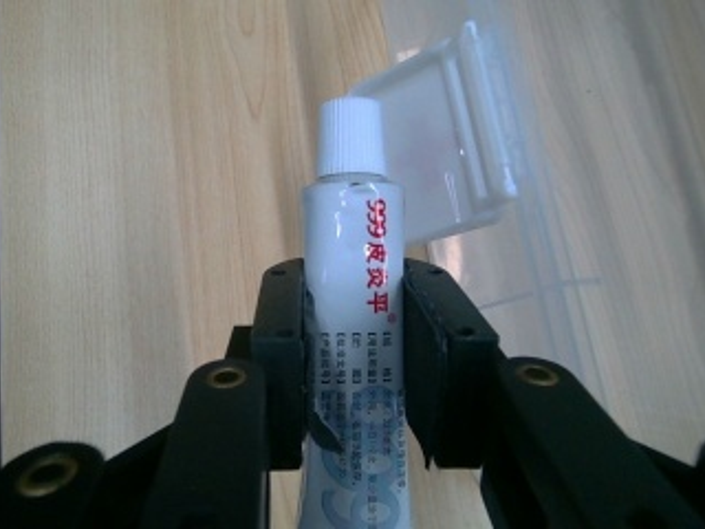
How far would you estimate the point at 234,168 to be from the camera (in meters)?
0.235

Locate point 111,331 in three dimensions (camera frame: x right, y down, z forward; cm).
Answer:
(-10.9, 3.0, 20.7)

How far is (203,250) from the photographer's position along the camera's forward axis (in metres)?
0.224

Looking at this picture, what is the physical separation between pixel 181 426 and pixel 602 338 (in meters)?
0.249

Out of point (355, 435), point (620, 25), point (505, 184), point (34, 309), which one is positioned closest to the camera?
point (355, 435)

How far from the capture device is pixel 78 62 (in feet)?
0.754

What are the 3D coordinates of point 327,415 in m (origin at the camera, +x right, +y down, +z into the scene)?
(-0.005, 0.029, 0.091)

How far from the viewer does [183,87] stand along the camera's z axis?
23.9 cm

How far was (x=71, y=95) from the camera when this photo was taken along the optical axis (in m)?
0.226

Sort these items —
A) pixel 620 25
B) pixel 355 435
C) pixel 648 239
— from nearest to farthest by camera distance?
1. pixel 355 435
2. pixel 648 239
3. pixel 620 25

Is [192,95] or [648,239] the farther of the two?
[648,239]

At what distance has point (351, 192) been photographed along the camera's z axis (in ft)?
0.310

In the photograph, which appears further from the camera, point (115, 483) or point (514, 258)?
point (514, 258)

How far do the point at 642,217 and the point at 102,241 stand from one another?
28.5 centimetres

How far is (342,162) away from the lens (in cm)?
10.0

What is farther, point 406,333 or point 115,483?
point 406,333

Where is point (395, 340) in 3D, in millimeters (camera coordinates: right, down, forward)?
(8, 15, 95)

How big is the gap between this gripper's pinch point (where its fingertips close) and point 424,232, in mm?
67

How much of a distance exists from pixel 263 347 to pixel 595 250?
0.791 ft

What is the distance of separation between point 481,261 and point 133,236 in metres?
0.173

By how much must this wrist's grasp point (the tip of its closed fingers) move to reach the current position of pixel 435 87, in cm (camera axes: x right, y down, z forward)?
(2.9, -7.0, 5.5)

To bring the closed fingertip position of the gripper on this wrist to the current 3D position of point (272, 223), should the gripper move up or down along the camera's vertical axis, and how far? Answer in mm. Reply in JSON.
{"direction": "up", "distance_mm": 29}

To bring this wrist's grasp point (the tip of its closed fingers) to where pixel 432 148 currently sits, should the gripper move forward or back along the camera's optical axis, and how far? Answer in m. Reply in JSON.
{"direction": "forward", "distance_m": 0.055}

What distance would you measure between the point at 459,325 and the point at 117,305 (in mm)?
181

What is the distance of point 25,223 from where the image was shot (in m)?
0.209

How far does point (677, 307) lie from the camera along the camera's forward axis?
0.271 meters

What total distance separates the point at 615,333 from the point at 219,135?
0.751 ft
